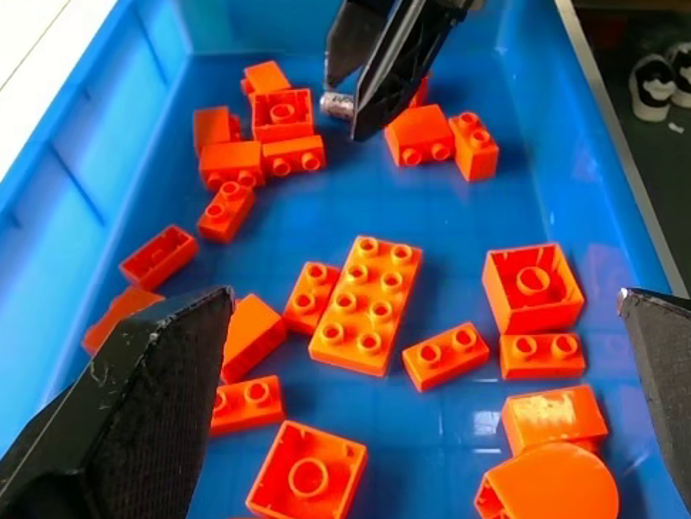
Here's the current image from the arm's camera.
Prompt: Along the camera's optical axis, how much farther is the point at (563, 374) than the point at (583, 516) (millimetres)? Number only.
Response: 52

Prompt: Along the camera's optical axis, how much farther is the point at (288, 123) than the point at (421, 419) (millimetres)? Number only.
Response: 86

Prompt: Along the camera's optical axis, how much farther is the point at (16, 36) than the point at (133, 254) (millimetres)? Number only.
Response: 145

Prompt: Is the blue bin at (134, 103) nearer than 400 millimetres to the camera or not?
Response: yes

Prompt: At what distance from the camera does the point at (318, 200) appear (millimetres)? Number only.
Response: 273

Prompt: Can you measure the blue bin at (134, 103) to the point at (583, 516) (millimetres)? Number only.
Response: 271

